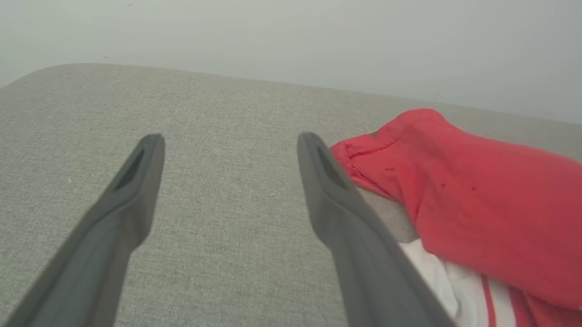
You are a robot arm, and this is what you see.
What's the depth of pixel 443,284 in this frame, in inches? 9.3 inches.
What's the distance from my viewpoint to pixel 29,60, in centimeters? 63.0 centimeters.
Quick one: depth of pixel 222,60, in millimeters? 622 millimeters.
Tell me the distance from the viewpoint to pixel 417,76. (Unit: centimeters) 63.7 centimeters.
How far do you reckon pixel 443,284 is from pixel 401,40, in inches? 18.6 inches.
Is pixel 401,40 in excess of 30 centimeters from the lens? Yes.
